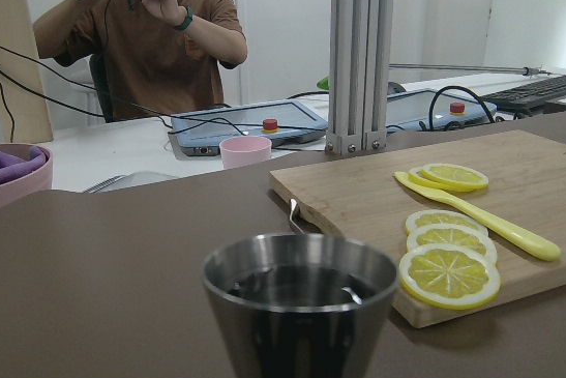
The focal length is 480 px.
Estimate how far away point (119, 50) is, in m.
1.392
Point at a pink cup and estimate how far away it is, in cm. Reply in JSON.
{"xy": [247, 149], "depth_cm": 72.5}
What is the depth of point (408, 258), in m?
0.311
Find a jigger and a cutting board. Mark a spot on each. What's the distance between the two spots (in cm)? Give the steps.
Jigger: at (293, 336), depth ≈ 14.6 cm
Cutting board: at (353, 198), depth ≈ 41.9 cm
Difference across the image ≈ 7.9 cm
Depth difference = 41.9 - 14.6 = 27.3 cm
Total distance = √(difference across the image² + depth difference²) = √(7.9² + 27.3²) = 28.4 cm
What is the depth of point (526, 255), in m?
0.324
